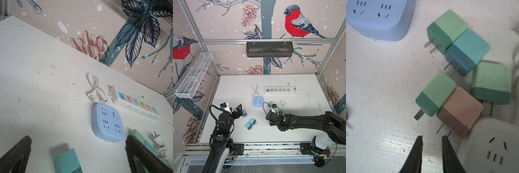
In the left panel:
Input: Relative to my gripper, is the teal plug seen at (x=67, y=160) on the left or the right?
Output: left
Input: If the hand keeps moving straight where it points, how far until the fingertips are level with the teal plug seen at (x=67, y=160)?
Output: about 4.2 centimeters
